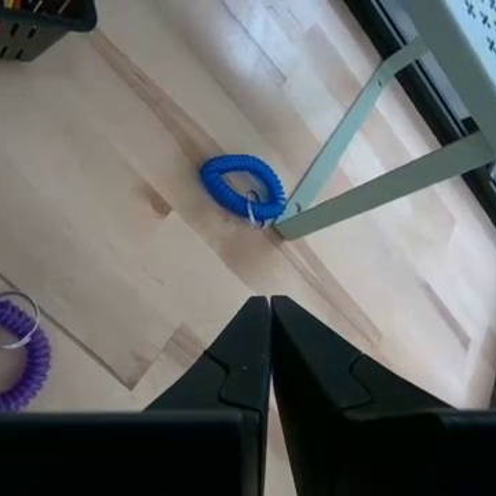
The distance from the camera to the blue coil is 271 mm.
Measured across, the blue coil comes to 52 mm.
